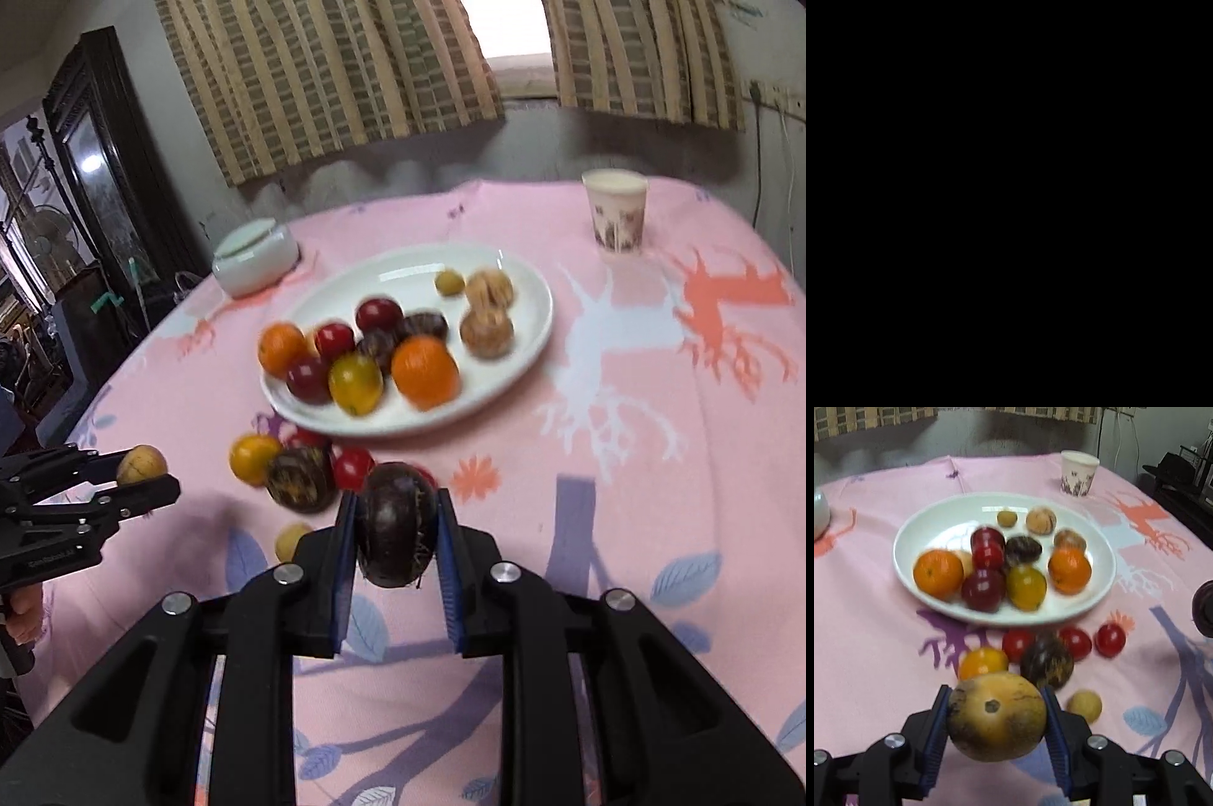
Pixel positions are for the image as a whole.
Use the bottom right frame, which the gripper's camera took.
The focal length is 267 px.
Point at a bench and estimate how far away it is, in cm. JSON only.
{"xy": [821, 652], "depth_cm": 21.6}
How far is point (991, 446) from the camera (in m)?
0.916
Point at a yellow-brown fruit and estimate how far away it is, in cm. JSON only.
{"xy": [996, 715], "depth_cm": 9.3}
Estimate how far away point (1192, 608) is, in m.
0.153
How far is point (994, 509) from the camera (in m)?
0.368
